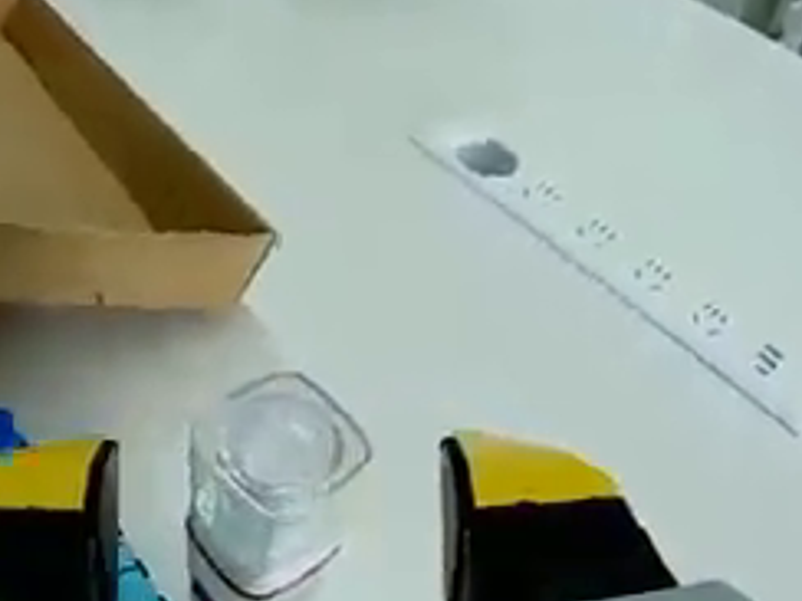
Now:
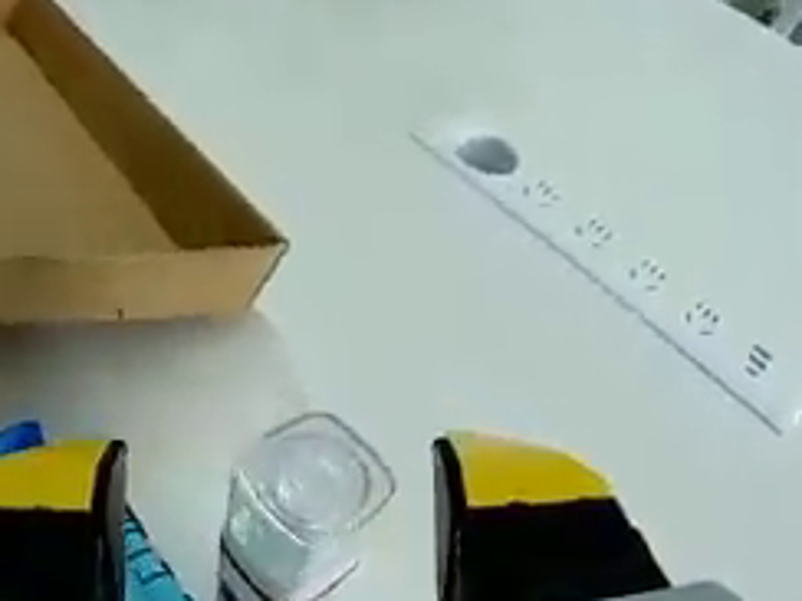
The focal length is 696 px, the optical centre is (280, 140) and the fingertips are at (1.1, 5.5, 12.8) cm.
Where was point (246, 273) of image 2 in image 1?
[234, 263]
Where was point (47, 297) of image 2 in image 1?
[22, 271]
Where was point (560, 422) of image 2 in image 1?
[562, 421]
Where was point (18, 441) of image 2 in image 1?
out of view
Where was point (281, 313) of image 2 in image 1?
[270, 310]
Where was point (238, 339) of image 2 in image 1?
[229, 335]
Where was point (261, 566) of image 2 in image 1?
[228, 549]
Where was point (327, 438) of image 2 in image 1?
[298, 400]
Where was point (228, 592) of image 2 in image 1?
[197, 584]
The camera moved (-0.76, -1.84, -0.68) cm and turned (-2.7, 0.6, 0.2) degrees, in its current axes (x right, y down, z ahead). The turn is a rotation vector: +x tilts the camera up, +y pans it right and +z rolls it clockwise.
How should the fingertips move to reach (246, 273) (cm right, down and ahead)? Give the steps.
In image 1: (234, 263)
Lens distortion: small
Without the rotation = (234, 263) rotated by (2.7, -0.6, -0.2) degrees = (227, 230)
Disparity in y = 230 - 273 = -43 px
Pixels from centre = 230 - 140 = 90 px
Depth = (focal length × move down - pixels from centre × move ahead) / disparity = (696 × (-1.84) - 90 × (-0.68)) / (-43) = (-1280.64 - (-61.2)) / (-43) = -1219.44 / (-43) = 28.4 cm
Right of the camera = (x - centre x) × depth / focal length = (246 - 280) × 28.4 / 696 = -1.4 cm
Down from the camera = (y - centre y) × depth / focal length = (273 - 140) × 28.4 / 696 = 5.4 cm
Offset = (right, down, depth) - fingertips = (-1.4, 5.4, 28.4) - (1.1, 5.5, 12.8) = (-2.5, -0.1, 15.6) cm
Would closing now pinch that exact spot? no
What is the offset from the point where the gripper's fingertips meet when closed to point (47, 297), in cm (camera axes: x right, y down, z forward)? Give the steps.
In image 1: (22, 271)
Lens distortion: large, but it has little effect on this depth
Without the rotation = (22, 271) rotated by (2.7, -0.6, -0.2) degrees = (16, 239)
Disparity in y = 239 - 297 = -58 px
Pixels from centre = 239 - 140 = 99 px
Depth = (focal length × move down - pixels from centre × move ahead) / disparity = (696 × (-1.84) - 99 × (-0.68)) / (-58) = (-1280.64 - (-67.32)) / (-58) = -1213.32 / (-58) = 20.9 cm
Right of the camera ≈ -7.4 cm
Down from the camera ≈ 5.0 cm
Offset = (right, down, depth) - fingertips = (-7.4, 5.0, 20.9) - (1.1, 5.5, 12.8) = (-8.5, -0.5, 8.1) cm
Would closing now pinch that exact spot? no
